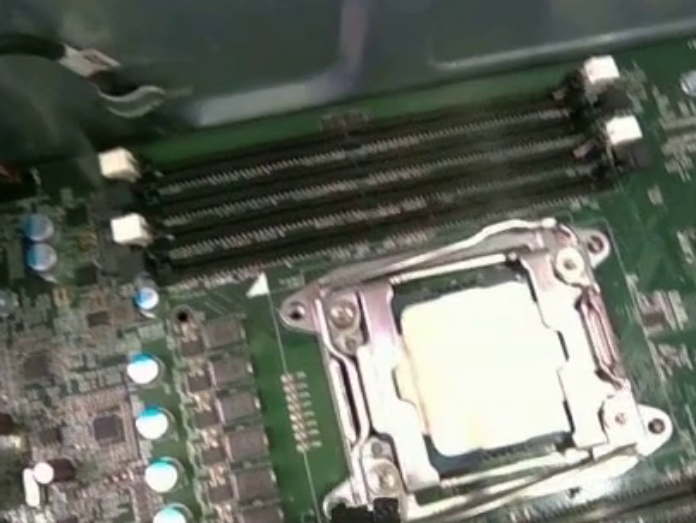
Input: What's the range from the camera to the pale silver square cpu @ (485, 370)?
Output: 191 mm.
Input: The silvery metal-framed cpu cover @ (349, 367) to the surface at (121, 181), how far?
Output: 83 mm.
Input: Q: distance between the pale silver square cpu @ (485, 370) and the surface at (461, 21)?
Output: 99 mm.
Input: Which is closer to the camera if you compare the surface at (437, 176) and the surface at (85, 9)?
Output: The surface at (85, 9).
Input: In this photo, does the silvery metal-framed cpu cover @ (349, 367) lie less than 85 mm from the point the shot was taken from?
Output: No.
Input: Along the viewing direction, how far away is the surface at (461, 21)?
Output: 195 mm.
